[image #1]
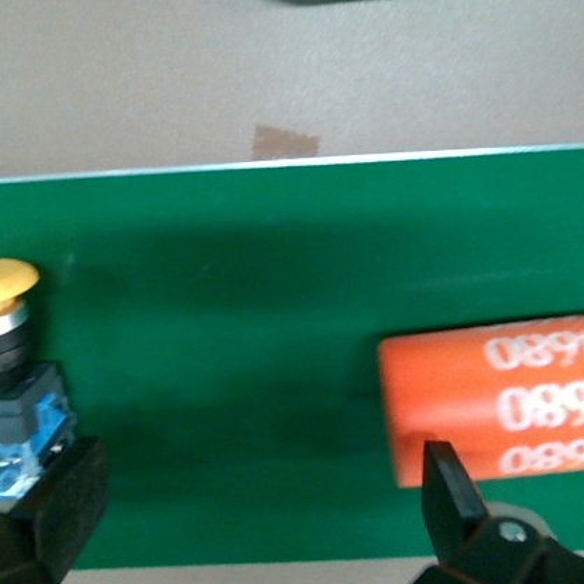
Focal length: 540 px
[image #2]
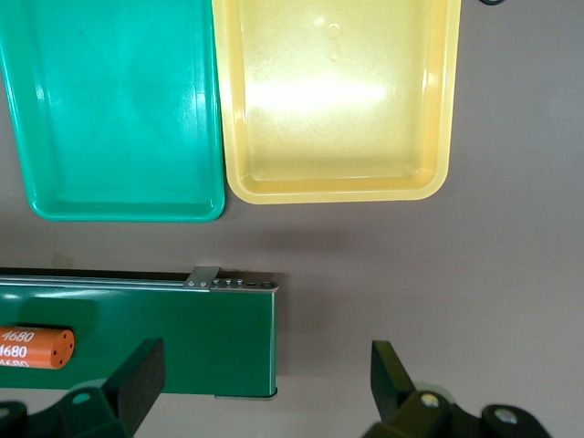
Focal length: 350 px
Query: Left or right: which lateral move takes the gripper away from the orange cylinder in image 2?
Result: right
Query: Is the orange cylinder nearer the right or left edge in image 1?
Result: right
